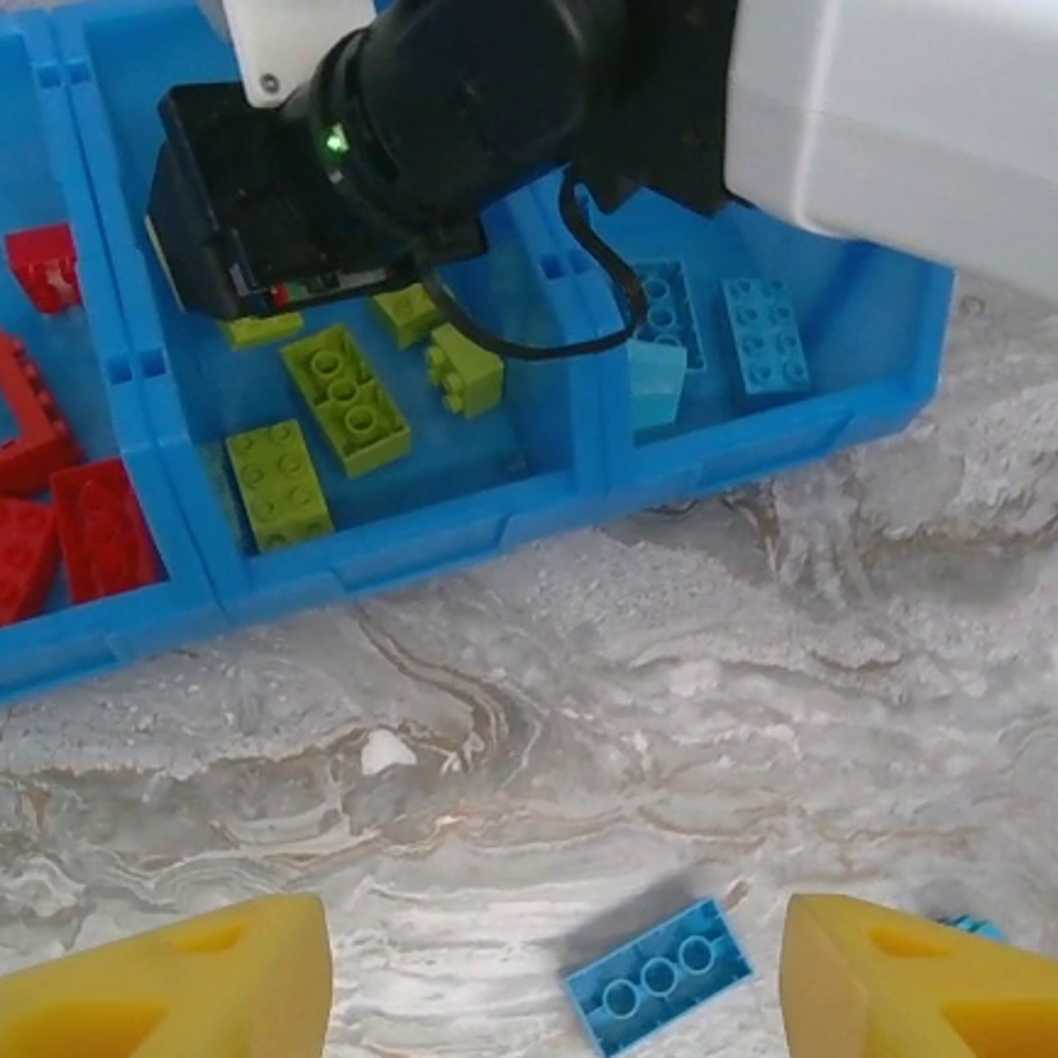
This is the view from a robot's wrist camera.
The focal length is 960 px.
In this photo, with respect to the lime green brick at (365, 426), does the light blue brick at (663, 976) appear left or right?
right
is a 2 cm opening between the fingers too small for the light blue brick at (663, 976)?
Yes
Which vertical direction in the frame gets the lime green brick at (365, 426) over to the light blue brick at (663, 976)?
down
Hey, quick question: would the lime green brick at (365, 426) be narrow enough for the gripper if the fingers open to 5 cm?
Yes
